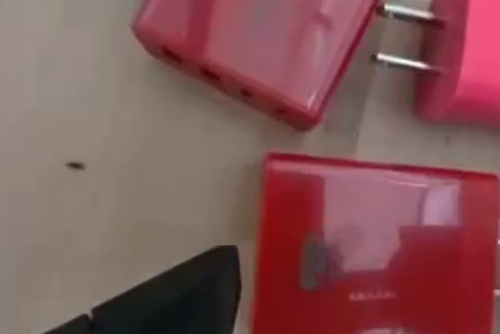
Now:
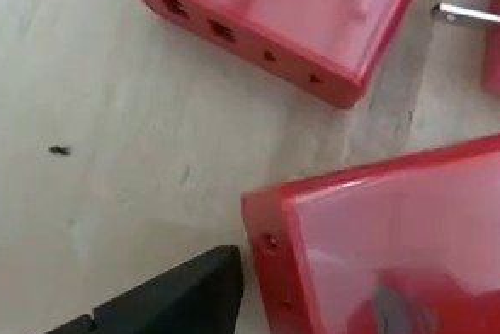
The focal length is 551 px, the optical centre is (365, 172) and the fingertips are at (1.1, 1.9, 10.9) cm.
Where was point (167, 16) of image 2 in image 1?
[163, 58]
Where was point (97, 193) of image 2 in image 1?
[105, 200]
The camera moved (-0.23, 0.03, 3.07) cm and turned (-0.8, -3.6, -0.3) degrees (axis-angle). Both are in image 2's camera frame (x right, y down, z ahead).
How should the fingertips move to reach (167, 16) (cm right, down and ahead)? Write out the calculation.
Same point in image 1: (163, 58)
Lens distortion: small
Corrected for the turn = (163, 58) rotated by (0.8, 3.6, 0.3) degrees = (202, 51)
Disparity in x = 202 − 167 = 35 px
Pixels from centre = 202 − 365 = -163 px
Depth = (focal length × move right − pixels from centre × move ahead) ÷ disparity = (551 × (-0.23) − (-163) × 3.07) ÷ 35 = (-126.73 − (-500.41)) ÷ 35 = 373.68 ÷ 35 = 10.7 cm
Right of the camera = (x − centre x) × depth ÷ focal length = (167 − 365) × 10.7 ÷ 551 = -3.8 cm
Down from the camera = (y − centre y) × depth ÷ focal length = (16 − 172) × 10.7 ÷ 551 = -3.0 cm
Offset = (right, down, depth) − fingertips = (-3.8, -3.0, 10.7) − (1.1, 1.9, 10.9) = (-4.9, -4.9, -0.2) cm
Between the fingers? no
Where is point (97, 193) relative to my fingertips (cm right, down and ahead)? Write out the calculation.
Same point in image 1: (105, 200)
Lens distortion: small
Corrected for the turn = (105, 200) rotated by (0.8, 3.6, 0.3) degrees = (146, 190)
Disparity in x = 146 − 97 = 49 px
Pixels from centre = 146 − 365 = -219 px
Depth = (focal length × move right − pixels from centre × move ahead) ÷ disparity = (551 × (-0.23) − (-219) × 3.07) ÷ 49 = (-126.73 − (-672.33)) ÷ 49 = 545.6 ÷ 49 = 11.1 cm
Right of the camera = (x − centre x) × depth ÷ focal length = (97 − 365) × 11.1 ÷ 551 = -5.4 cm
Down from the camera = (y − centre y) × depth ÷ focal length = (193 − 172) × 11.1 ÷ 551 = 0.4 cm
Offset = (right, down, depth) − fingertips = (-5.4, 0.4, 11.1) − (1.1, 1.9, 10.9) = (-6.5, -1.5, 0.2) cm
Between the fingers? no
